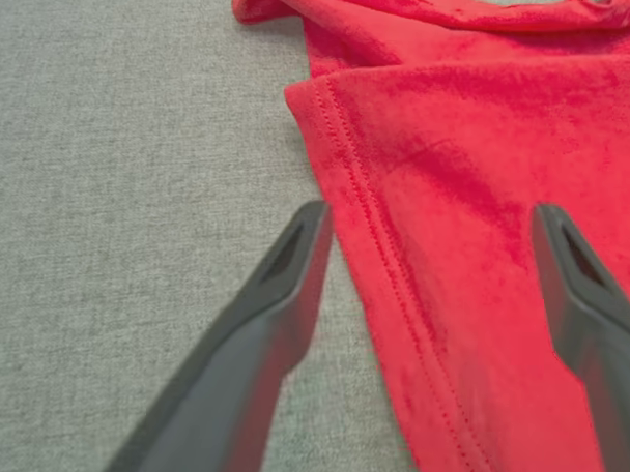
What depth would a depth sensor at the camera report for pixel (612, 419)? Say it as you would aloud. sixty-five millimetres
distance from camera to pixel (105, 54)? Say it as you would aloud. two hundred thirty-nine millimetres
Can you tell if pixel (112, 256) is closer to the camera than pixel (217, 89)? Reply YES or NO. YES
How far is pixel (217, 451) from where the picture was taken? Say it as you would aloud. sixty-seven millimetres
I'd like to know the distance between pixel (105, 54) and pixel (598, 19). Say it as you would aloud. two hundred twenty-nine millimetres
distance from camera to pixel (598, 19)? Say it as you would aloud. two hundred twelve millimetres
